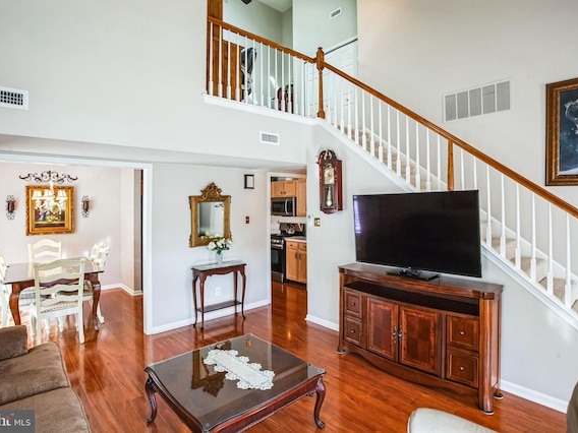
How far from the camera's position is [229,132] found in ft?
12.5

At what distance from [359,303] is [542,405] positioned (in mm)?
1678

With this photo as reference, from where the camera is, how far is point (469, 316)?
109 inches

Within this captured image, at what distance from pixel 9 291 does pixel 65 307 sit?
754 millimetres

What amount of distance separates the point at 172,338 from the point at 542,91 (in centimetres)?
520

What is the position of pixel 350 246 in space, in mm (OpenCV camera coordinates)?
(785, 384, 4232)

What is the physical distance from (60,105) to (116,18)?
3.10ft

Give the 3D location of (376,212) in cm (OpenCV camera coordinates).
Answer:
(93, -4, 356)

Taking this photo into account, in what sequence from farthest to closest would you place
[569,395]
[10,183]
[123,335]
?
[10,183], [123,335], [569,395]

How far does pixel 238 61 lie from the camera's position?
3.97 m

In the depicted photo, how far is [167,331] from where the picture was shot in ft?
14.7

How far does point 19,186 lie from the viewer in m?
5.73

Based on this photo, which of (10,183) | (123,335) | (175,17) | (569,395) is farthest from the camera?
(10,183)

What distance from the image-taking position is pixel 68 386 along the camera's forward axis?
7.36 feet

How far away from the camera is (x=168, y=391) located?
85.7 inches

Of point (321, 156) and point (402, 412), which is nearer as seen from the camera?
point (402, 412)

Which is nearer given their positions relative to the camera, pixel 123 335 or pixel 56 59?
pixel 56 59

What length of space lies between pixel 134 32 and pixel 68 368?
3410mm

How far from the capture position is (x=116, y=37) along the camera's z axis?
9.77ft

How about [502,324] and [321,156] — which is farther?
[321,156]

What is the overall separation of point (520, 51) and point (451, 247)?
260 cm

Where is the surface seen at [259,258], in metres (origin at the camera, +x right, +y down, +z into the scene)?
(-0.49, 0.71, 5.60)

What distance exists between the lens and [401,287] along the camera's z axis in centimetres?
330
